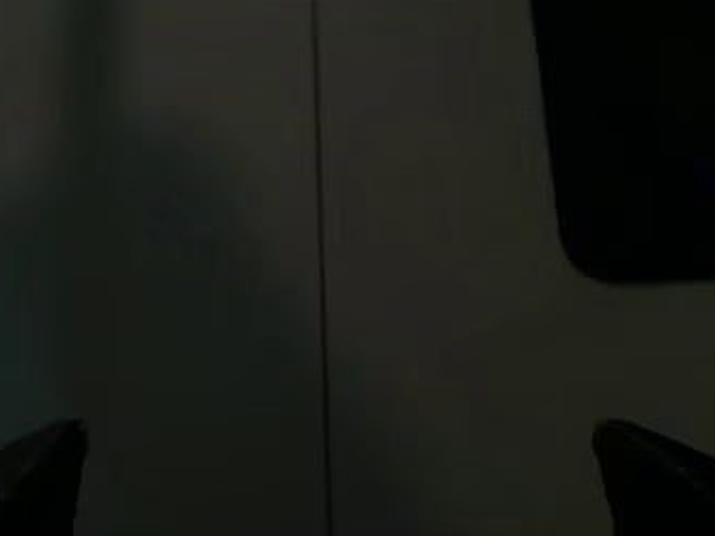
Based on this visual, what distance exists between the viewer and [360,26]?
85.4 centimetres

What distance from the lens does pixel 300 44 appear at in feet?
2.784

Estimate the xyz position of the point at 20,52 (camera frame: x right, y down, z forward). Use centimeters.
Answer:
(-32.7, -20.9, 84.8)

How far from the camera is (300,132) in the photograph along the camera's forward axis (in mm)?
815

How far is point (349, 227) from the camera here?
0.777m

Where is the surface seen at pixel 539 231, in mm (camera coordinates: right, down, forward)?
(153, -30, 770)

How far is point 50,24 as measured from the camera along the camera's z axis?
859 mm

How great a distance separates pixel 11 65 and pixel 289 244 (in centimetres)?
33.3

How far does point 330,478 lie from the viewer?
68.5cm

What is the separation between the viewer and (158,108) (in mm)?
828

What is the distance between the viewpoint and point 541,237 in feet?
2.518

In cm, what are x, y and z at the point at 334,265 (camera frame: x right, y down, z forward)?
(-2.1, -0.1, 76.2)

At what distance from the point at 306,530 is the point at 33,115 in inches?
18.38

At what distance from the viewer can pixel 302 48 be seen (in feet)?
2.777

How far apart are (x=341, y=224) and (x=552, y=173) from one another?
0.617 feet
